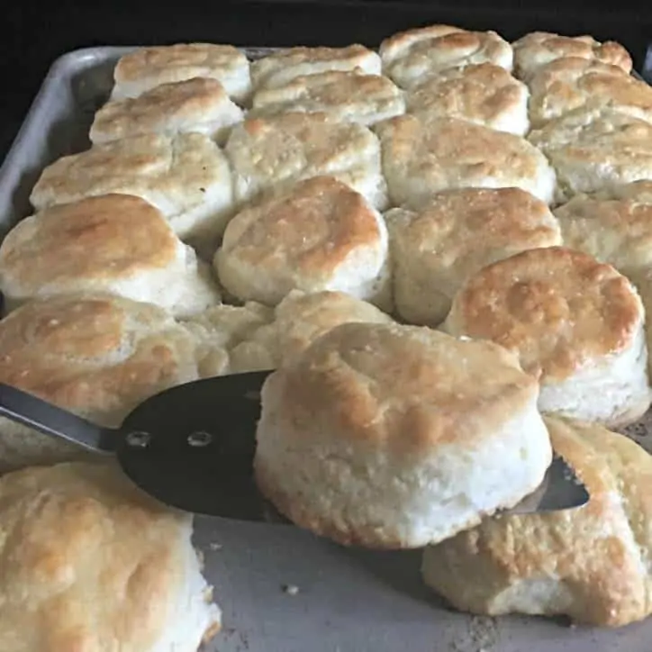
what length is the spatula blade

0.123 m.

Determine whether the biscuit @ (x=397, y=434) is wider than 0.16 m. True or false?

False.

I want to know how far the spatula blade is from the camera.

0.417 m.

